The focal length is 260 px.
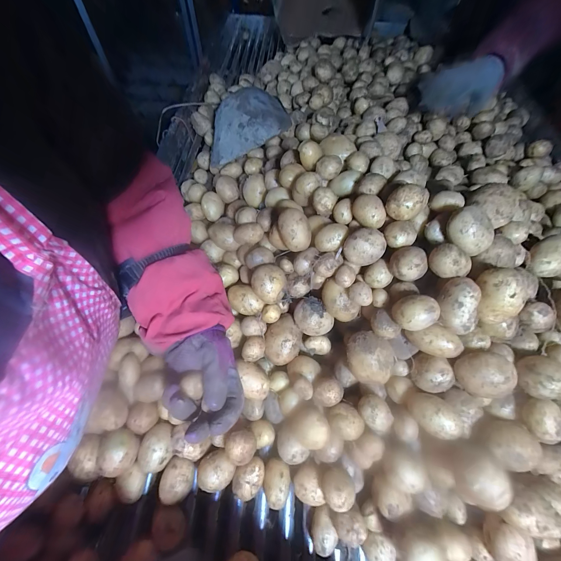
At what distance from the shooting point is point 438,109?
0.593 metres

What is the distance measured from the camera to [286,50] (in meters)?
0.992

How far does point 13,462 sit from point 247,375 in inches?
9.18

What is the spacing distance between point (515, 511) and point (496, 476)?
5.5 cm

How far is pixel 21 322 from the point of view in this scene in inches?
6.01

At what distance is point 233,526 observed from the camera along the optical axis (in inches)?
12.13

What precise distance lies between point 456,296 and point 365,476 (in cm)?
24.4

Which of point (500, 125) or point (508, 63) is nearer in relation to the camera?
point (508, 63)

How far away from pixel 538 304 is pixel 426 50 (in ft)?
3.084

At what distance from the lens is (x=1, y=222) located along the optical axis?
13.3 cm

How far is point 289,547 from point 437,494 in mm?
179

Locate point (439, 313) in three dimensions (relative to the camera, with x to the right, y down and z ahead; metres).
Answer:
(0.166, 0.034, 0.272)

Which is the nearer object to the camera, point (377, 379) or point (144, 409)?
point (377, 379)

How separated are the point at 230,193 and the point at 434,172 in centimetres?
45.5

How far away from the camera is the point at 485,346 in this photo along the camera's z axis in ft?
0.943

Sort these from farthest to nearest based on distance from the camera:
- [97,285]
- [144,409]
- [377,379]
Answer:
[144,409]
[377,379]
[97,285]

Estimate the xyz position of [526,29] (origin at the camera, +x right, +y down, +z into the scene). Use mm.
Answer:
(536, -548, 570)

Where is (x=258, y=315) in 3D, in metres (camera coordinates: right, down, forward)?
(-0.033, 0.051, 0.388)

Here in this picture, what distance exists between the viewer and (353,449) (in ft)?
1.048

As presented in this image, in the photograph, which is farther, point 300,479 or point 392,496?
point 300,479

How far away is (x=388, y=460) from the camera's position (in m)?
0.289

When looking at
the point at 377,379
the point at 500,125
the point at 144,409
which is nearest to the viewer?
the point at 377,379

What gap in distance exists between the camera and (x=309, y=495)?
0.321 meters
